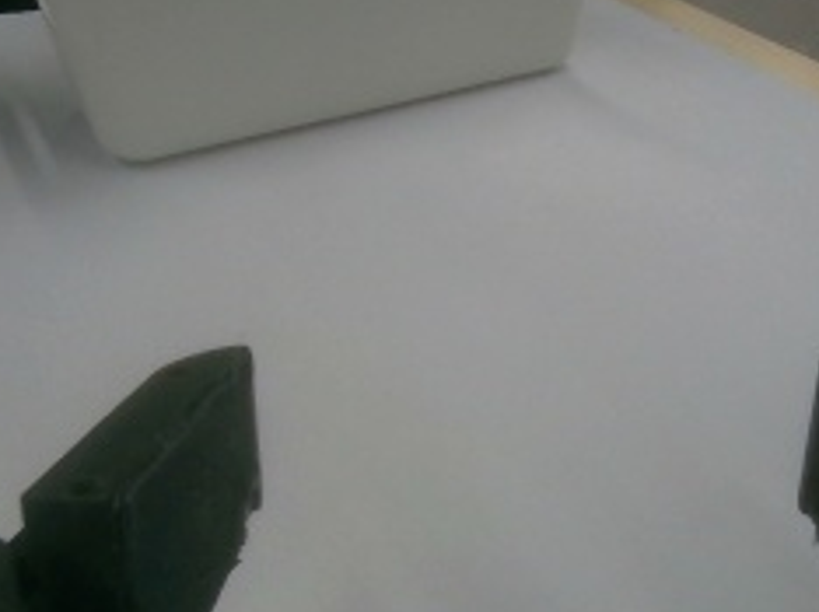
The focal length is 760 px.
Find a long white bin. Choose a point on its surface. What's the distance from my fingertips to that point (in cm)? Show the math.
Where the fingertips would meet: at (520, 397), depth ≈ 11.2 cm
Long white bin: at (243, 29), depth ≈ 32.3 cm
Ahead = object depth - fingertip depth = 32.3 - 11.2 = 21.1 cm
Right of the fingertips ≈ -10.1 cm
Down from the fingertips ≈ -14.1 cm
Total distance = √(ahead² + right² + down²) = √(21.1² + (-10.1)² + (-14.1)²) = 27.3 cm
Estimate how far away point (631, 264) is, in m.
0.302
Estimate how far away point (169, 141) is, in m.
0.337
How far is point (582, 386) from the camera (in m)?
0.252
